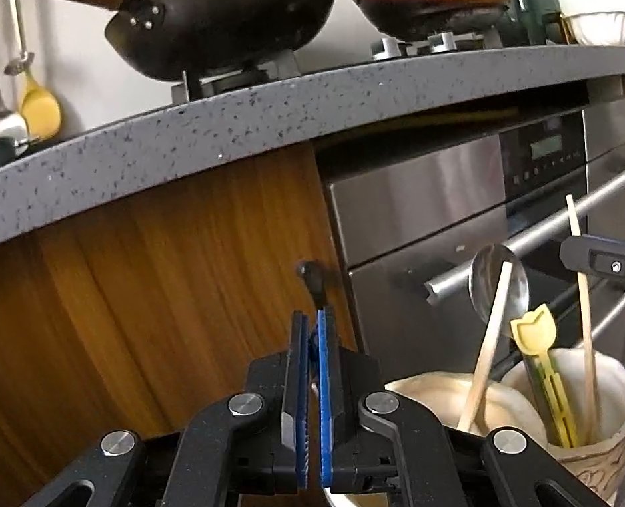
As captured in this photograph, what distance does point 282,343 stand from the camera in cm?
33.6

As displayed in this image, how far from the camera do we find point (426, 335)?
0.406 metres

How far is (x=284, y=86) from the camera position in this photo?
25.4 cm

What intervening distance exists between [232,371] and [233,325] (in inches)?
1.67

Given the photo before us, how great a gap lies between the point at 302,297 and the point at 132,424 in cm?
18.2

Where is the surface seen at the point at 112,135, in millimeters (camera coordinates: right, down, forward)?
(-121, -69, 219)

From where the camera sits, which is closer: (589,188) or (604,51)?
(604,51)

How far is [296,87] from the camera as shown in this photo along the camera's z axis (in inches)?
10.15

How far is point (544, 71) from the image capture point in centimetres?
35.5

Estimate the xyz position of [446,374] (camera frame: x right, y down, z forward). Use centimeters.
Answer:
(5.9, 5.5, 17.1)

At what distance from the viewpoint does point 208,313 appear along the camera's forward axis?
11.96 inches

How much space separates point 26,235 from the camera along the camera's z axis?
0.764 ft

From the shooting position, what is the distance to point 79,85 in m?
0.667

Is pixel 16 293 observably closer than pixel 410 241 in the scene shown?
Yes

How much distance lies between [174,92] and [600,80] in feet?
2.407

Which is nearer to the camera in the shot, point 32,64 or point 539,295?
point 539,295

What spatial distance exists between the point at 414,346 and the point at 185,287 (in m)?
0.236

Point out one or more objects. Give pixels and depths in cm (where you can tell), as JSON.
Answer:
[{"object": "chopstick", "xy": [586, 316], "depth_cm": 19.2}, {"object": "metal spoon", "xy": [492, 273]}, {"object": "wooden cabinet", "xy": [149, 316], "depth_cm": 28.5}, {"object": "wooden stick", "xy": [489, 349], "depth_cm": 15.1}]
